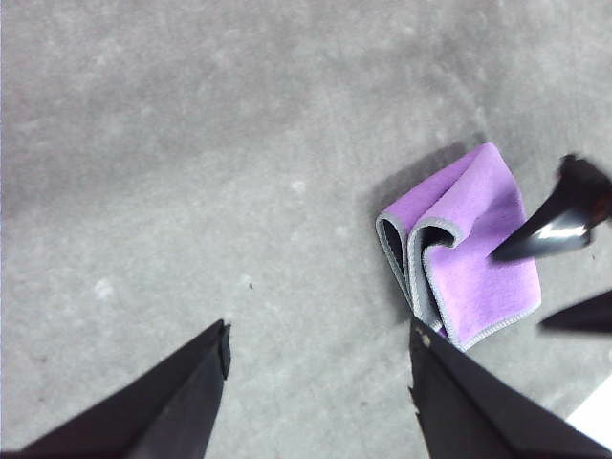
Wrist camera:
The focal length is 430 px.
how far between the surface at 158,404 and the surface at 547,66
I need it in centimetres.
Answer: around 43.3 centimetres
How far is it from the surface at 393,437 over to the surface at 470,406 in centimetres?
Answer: around 26.9 centimetres
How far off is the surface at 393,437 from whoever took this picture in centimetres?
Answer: around 32.3 centimetres
